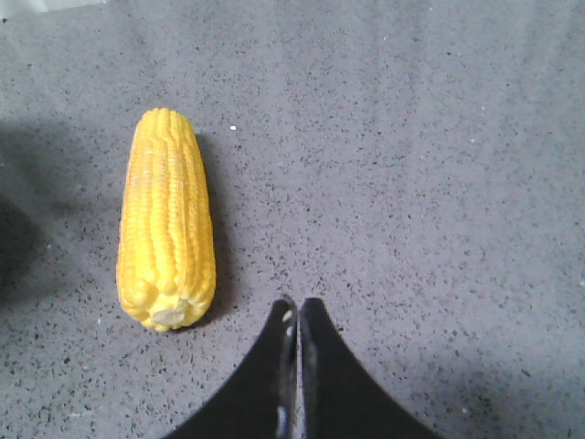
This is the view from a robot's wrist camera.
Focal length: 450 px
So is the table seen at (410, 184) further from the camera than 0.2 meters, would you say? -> Yes
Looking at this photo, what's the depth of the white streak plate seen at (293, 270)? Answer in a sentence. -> I can't answer that: there isn't a white streak plate in the photo.
